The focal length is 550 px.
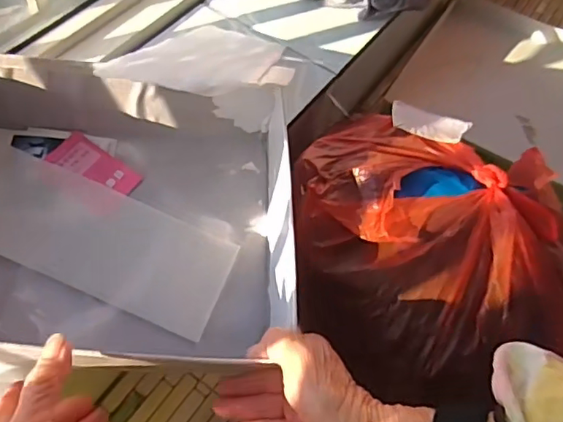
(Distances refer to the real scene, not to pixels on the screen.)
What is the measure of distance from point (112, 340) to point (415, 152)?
12.06 inches

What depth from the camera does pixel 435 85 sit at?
2.761ft

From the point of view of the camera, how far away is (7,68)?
44.7 cm

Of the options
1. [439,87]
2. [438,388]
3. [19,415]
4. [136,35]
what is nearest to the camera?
[19,415]

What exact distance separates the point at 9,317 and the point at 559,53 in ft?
2.920

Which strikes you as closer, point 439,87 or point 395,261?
point 395,261

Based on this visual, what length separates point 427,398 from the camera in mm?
422

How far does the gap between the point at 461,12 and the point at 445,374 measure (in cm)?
70.6

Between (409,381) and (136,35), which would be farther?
(136,35)

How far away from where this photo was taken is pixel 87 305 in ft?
1.499

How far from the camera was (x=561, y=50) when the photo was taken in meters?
0.907

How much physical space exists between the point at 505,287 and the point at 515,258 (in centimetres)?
2.8

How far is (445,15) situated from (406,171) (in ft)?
1.848

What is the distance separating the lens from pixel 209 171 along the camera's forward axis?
1.729 ft

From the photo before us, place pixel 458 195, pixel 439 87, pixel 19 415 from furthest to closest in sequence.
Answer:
1. pixel 439 87
2. pixel 458 195
3. pixel 19 415

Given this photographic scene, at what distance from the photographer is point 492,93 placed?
854mm

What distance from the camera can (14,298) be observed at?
0.449 m

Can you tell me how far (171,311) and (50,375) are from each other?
0.161m

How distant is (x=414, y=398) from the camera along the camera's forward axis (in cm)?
43.0

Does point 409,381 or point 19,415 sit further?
point 409,381

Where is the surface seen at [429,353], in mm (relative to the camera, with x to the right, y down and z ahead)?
(110, 105, 425)

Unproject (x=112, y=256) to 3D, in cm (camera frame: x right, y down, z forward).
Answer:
(-14.8, 3.9, 47.7)

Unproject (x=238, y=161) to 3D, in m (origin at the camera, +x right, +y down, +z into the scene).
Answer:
(-0.043, -0.049, 0.535)
